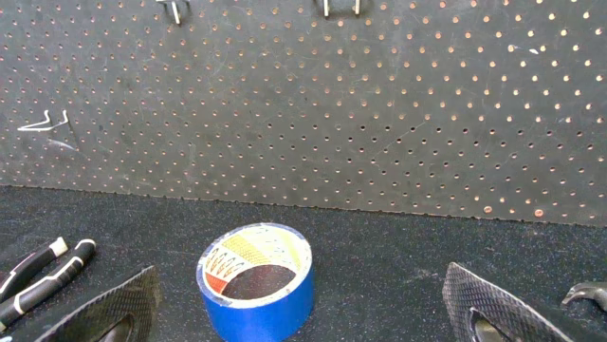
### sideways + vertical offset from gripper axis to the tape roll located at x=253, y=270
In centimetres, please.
left by 5.0, down by 15.2

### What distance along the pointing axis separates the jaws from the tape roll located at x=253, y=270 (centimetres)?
14.8

